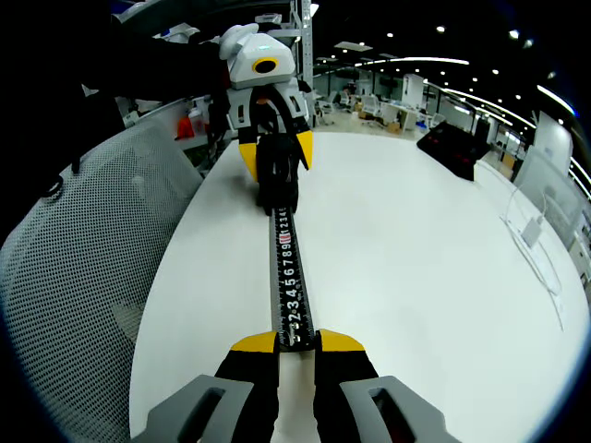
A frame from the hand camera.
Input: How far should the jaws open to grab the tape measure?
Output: 1.0 in
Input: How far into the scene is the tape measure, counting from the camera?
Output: 4.9 in
